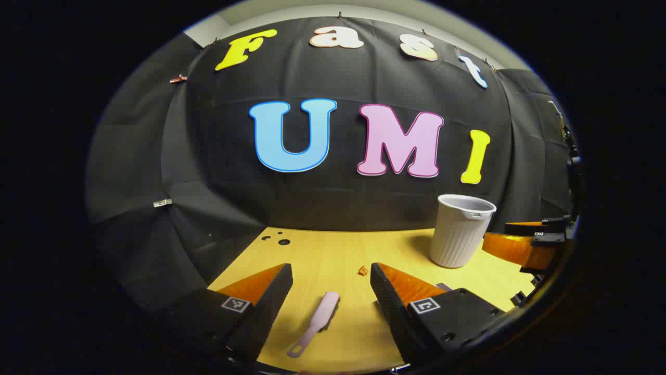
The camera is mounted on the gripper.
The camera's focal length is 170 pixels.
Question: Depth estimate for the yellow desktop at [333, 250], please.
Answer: About 0.600 m

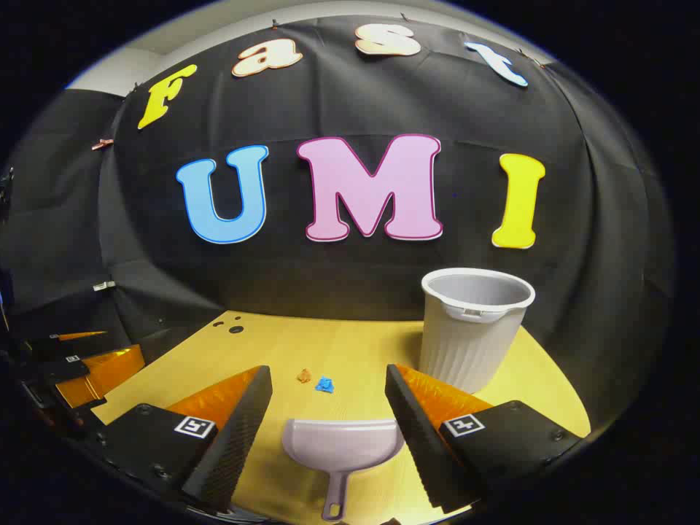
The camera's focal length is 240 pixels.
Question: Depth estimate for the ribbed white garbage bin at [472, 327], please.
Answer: About 0.321 m

